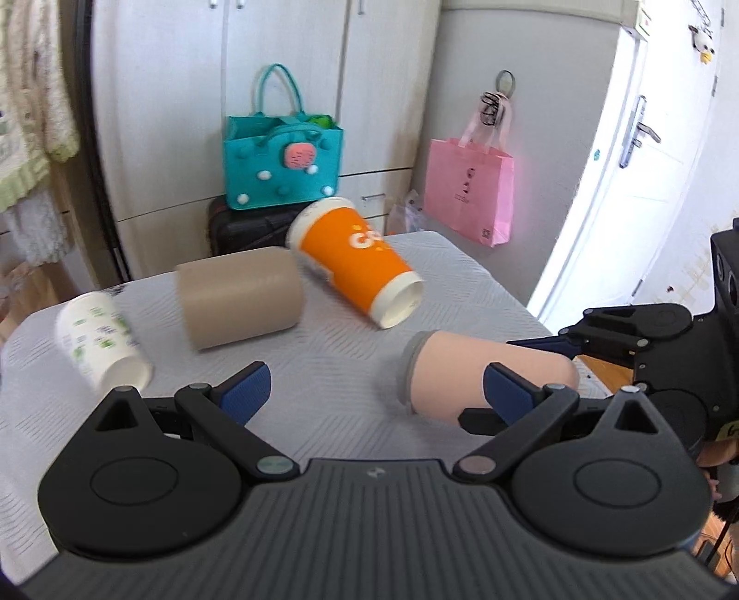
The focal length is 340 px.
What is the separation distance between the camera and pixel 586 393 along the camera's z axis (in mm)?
287

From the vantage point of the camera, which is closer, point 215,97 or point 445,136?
point 215,97

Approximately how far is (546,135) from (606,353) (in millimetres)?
774

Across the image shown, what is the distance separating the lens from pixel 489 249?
1.026 metres

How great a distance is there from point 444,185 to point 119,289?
93.5 centimetres

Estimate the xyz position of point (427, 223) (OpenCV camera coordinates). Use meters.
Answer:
(0.197, -0.227, 1.226)

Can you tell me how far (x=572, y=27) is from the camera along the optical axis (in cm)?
55.8

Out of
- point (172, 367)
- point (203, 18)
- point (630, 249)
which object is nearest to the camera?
point (172, 367)

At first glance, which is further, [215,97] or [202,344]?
[215,97]

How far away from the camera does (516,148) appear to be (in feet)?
2.767

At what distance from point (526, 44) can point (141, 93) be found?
3.330ft

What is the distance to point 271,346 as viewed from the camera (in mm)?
297

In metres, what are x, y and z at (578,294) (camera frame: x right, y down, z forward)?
(0.708, 0.030, 1.038)

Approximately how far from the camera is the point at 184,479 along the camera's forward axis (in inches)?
1.97

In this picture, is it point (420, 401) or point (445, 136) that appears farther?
point (445, 136)

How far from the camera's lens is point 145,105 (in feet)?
2.082

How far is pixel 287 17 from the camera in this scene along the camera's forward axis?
2.265 ft

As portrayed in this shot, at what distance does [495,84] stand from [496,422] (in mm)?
991

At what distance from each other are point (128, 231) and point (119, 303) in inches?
26.71

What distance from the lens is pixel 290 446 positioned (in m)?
0.225

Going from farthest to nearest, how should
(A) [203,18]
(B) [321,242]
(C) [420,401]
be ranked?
(A) [203,18]
(B) [321,242]
(C) [420,401]

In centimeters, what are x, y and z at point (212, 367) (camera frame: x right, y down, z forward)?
(-13.8, 7.0, 26.7)

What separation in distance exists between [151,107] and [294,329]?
76.7 cm
